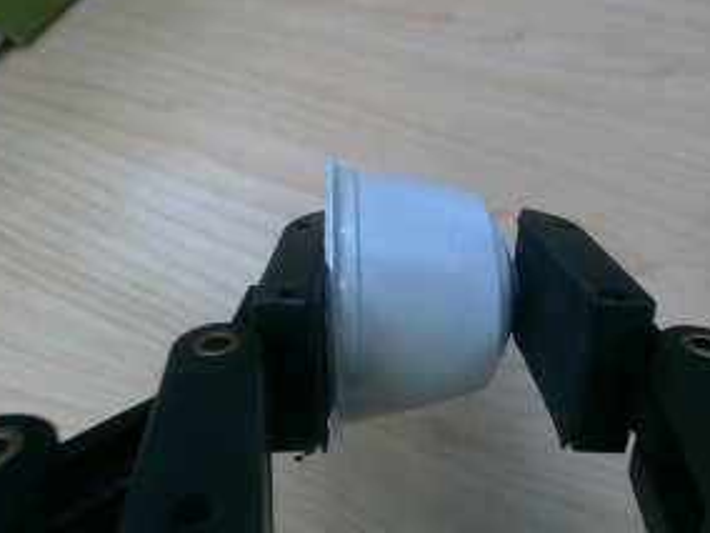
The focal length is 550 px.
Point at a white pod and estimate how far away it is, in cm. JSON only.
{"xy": [421, 276], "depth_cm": 8.7}
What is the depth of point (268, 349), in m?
0.074
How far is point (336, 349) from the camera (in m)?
0.084
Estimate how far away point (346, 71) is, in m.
0.226
